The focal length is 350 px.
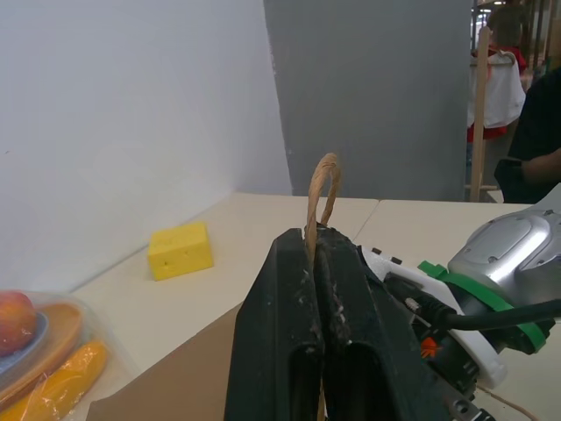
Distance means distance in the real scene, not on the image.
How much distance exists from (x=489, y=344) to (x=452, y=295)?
1.14 inches

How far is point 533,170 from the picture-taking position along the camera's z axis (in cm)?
92.9

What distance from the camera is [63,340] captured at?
15.63 inches

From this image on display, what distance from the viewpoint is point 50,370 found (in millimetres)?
356

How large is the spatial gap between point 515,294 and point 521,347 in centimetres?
3.1

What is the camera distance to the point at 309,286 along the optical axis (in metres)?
0.065

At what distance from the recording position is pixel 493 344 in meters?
0.191

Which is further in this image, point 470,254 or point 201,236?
point 201,236

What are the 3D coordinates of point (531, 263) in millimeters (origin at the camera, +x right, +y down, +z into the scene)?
(141, 30, 193)

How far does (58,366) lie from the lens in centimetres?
36.9

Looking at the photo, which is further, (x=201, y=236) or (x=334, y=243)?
(x=201, y=236)

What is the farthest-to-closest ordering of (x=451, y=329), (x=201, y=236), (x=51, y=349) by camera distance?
(x=201, y=236)
(x=51, y=349)
(x=451, y=329)

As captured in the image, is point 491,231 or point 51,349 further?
point 51,349

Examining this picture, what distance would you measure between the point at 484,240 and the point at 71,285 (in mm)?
641

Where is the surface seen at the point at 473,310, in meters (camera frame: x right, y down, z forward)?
(0.105, 0.055, 0.188)

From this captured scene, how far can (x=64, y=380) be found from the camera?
1.149ft

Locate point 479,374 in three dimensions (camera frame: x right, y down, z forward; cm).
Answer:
(10.4, 8.5, 17.9)

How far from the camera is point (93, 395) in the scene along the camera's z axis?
1.179ft

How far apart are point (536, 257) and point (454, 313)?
67mm

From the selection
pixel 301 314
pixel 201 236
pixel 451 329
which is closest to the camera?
pixel 301 314

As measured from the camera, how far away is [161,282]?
0.574 meters

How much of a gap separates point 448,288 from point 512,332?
43 mm

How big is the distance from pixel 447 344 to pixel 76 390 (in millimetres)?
361
